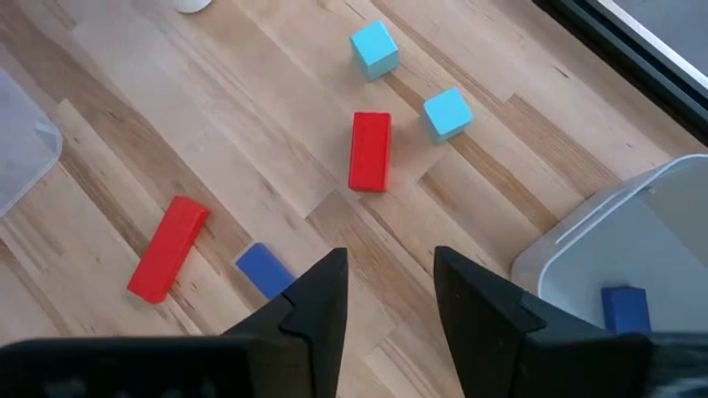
(1) If the camera image were flipped horizontally, on which side of the red block at <151, 282> would the small teal block at <374, 48> appear, right or left?
Solution: Left
(2) If the small teal block at <374, 48> stays put and the purple-blue block at <259, 264> is nudged so they touch, which way is the purple-blue block at <259, 264> nudged, left or right, as the camera sees it?
Solution: Right
(3) If this picture were rotated 90 degrees clockwise, which of the small teal block at <374, 48> or the red block at <151, 282> would be further left?
Solution: The red block
(4) If the column index for the purple-blue block at <259, 264> were accidentally copied from the red block at <151, 282>, would it be too small or too large, with columns numbered left to right?
Solution: Too small
